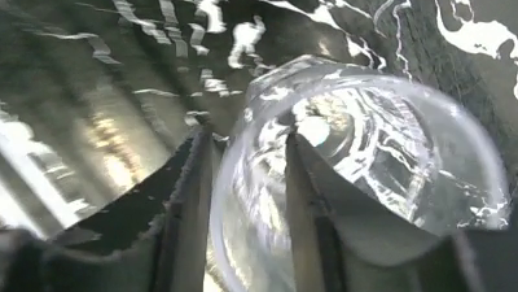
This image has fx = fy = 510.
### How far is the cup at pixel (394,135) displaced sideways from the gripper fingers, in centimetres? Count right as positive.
6.6

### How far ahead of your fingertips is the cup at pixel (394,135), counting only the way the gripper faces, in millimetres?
48

